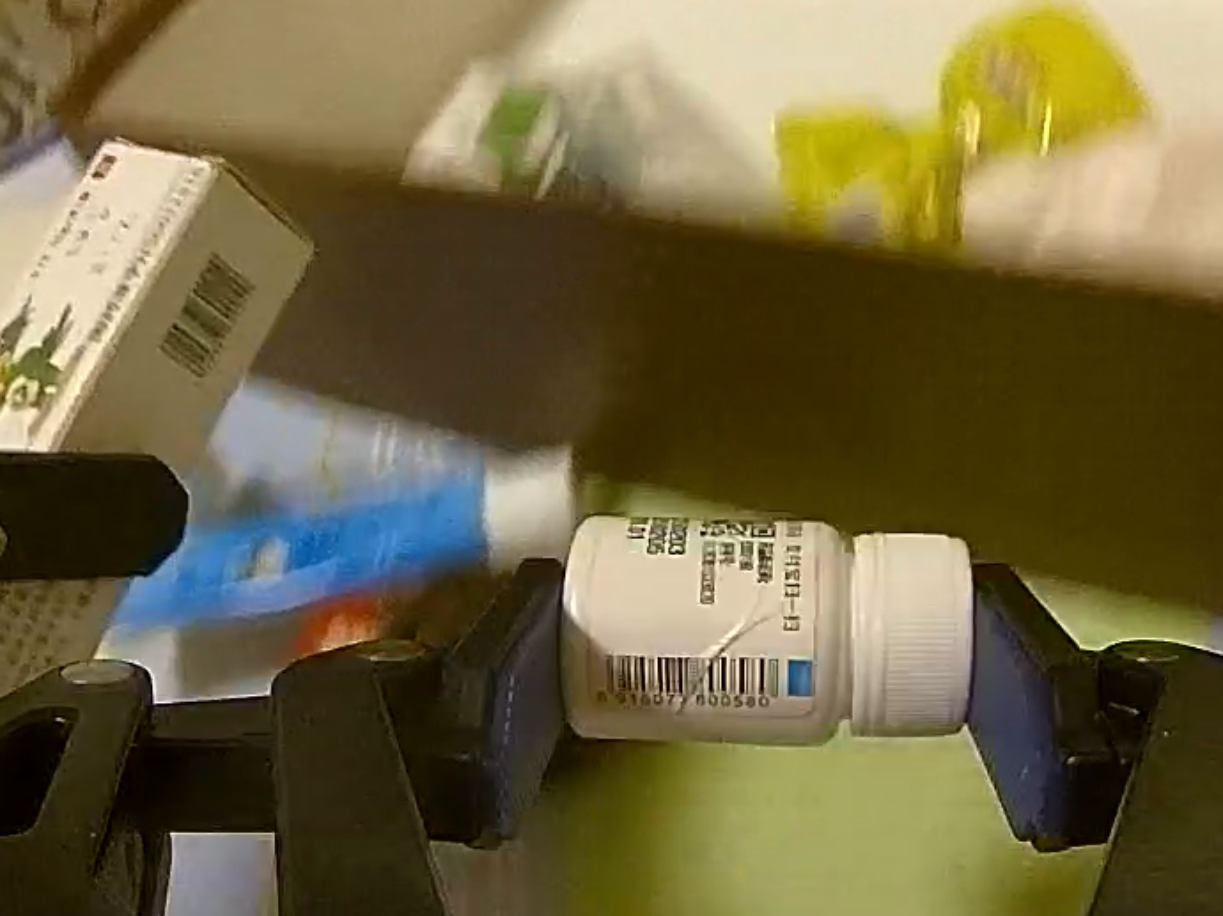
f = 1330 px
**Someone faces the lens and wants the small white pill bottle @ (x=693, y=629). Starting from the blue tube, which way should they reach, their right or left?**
left

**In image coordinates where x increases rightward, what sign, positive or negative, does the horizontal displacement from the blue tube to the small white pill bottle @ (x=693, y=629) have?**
positive

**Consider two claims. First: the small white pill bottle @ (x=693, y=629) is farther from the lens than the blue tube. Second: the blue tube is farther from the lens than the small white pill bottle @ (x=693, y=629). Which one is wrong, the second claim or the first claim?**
the first claim

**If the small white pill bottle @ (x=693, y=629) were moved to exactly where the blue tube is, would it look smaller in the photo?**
yes

